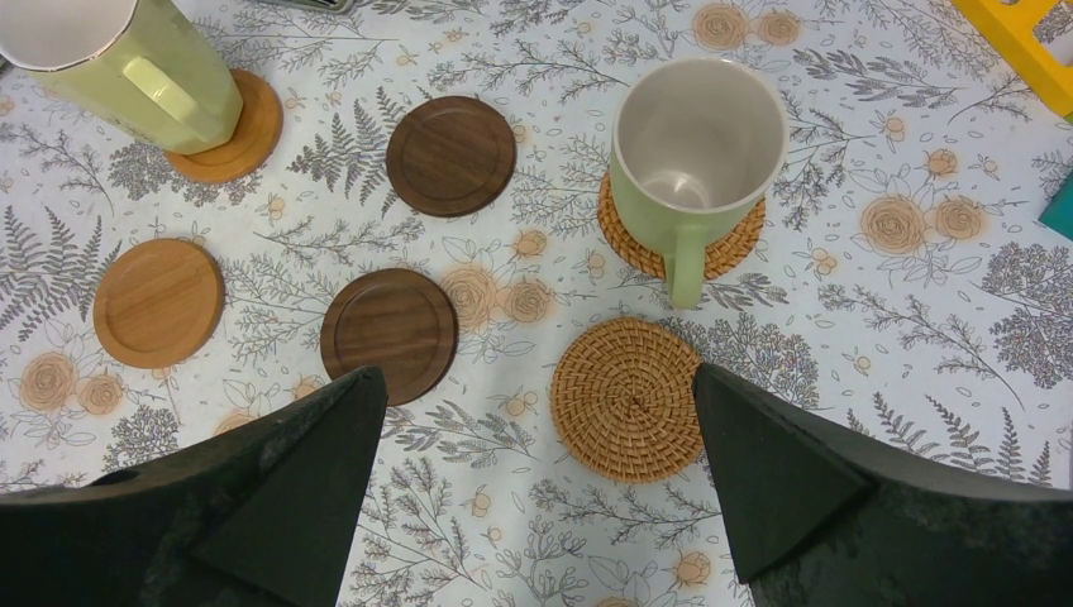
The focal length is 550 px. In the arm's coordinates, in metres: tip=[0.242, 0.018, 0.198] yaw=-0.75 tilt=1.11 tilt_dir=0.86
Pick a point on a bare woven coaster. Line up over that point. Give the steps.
Bare woven coaster: pixel (624, 407)
Going straight down, the gripper lands at: (567, 411)
Gap right in the picture: about 0.035 m
Gap up in the picture: about 0.002 m
Picture right, in the arm's axes = (cos(yaw), sin(yaw)) = (cos(-0.75), sin(-0.75)) = (0.732, -0.682)
Picture up, in the arm's axes = (-sin(yaw), cos(yaw)) = (0.682, 0.732)
Move = gap right * picture right + gap up * picture up = 0.035 * (0.732, -0.682) + 0.002 * (0.682, 0.732) = (0.027, -0.022) m
Target = tip + move = (0.242, 0.018) + (0.027, -0.022) = (0.269, -0.004) m
Distance to move = sqrt(0.027^2 + (-0.022)^2) = 0.035 m
Already lined up (within 0.02 m)? 0.035 >= 0.02, so no
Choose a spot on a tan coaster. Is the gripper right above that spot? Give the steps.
Tan coaster: pixel (225, 163)
Going straight down, the gripper lands at: (567, 411)
Gap right in the picture: about -0.240 m
Gap up in the picture: about 0.174 m
Picture right, in the arm's axes = (cos(yaw), sin(yaw)) = (cos(-0.75), sin(-0.75)) = (0.732, -0.682)
Picture up, in the arm's axes = (-sin(yaw), cos(yaw)) = (0.682, 0.732)
Move = gap right * picture right + gap up * picture up = -0.240 * (0.732, -0.682) + 0.174 * (0.682, 0.732) = (-0.057, 0.291) m
Target = tip + move = (0.242, 0.018) + (-0.057, 0.291) = (0.185, 0.309) m
Distance to move = sqrt((-0.057)^2 + 0.291^2) = 0.297 m
Lined up (within 0.02 m)? 0.297 >= 0.02, so no
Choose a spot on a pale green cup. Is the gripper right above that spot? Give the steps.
Pale green cup: pixel (702, 125)
Going straight down, the gripper lands at: (567, 411)
Gap right in the picture: about 0.079 m
Gap up in the picture: about 0.150 m
Picture right, in the arm's axes = (cos(yaw), sin(yaw)) = (cos(-0.75), sin(-0.75)) = (0.732, -0.682)
Picture up, in the arm's axes = (-sin(yaw), cos(yaw)) = (0.682, 0.732)
Move = gap right * picture right + gap up * picture up = 0.079 * (0.732, -0.682) + 0.150 * (0.682, 0.732) = (0.160, 0.056) m
Target = tip + move = (0.242, 0.018) + (0.160, 0.056) = (0.402, 0.074) m
Distance to move = sqrt(0.160^2 + 0.056^2) = 0.170 m
Lined up (within 0.02 m)? 0.170 >= 0.02, so no
